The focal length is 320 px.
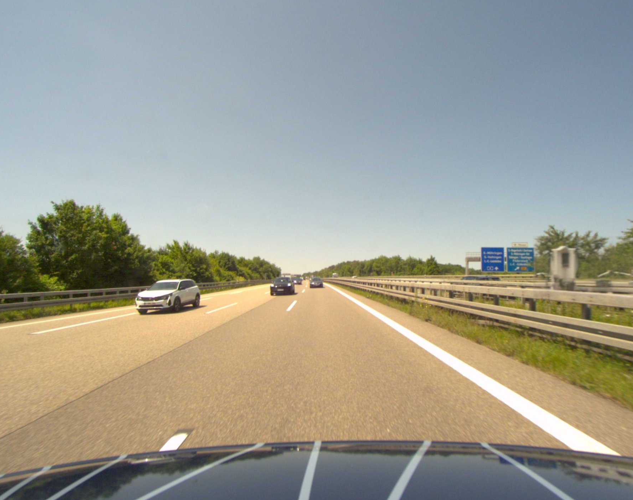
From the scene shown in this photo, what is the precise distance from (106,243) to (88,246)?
2354 mm

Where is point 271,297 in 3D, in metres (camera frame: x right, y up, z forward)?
(-3.69, -3.97, 26.39)

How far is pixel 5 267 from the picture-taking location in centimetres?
1618

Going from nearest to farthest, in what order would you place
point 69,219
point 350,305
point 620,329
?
point 620,329, point 350,305, point 69,219

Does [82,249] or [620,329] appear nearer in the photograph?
[620,329]

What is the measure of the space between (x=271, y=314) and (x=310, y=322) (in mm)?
3412

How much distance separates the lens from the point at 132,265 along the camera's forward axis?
27164 millimetres

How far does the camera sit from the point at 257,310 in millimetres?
16112

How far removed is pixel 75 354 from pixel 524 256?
70.0 meters

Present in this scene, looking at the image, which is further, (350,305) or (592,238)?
(592,238)

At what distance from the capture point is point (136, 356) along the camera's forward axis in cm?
718

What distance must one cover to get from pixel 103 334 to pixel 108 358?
4.07 meters

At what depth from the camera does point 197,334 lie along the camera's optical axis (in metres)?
9.86

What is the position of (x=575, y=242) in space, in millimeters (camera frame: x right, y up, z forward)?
(25956, 641, 32490)

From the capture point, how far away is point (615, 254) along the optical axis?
47.2 ft

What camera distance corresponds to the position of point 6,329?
12360 millimetres

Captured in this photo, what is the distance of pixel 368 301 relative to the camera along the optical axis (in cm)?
1902

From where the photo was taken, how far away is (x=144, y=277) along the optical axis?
103ft

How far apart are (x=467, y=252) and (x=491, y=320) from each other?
6075 centimetres

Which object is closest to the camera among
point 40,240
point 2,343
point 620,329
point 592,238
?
point 620,329

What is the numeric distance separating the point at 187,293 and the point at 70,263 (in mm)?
10950

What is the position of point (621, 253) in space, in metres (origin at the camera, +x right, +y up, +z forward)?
(13.33, -0.18, 14.11)

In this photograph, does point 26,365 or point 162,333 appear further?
point 162,333
